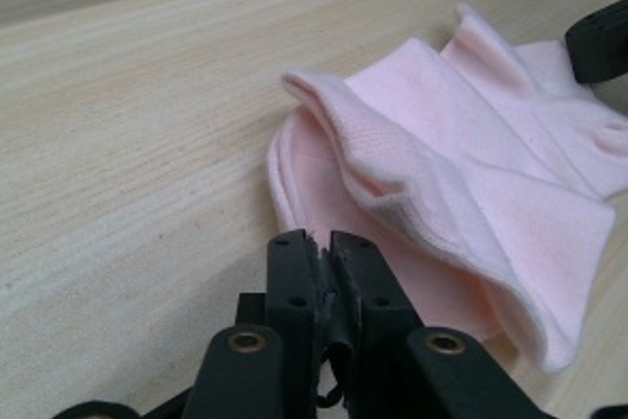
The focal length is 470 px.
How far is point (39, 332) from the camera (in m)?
0.10
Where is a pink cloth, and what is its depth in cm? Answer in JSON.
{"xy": [432, 157], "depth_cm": 11.6}
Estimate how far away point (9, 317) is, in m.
0.10
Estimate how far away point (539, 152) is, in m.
0.17
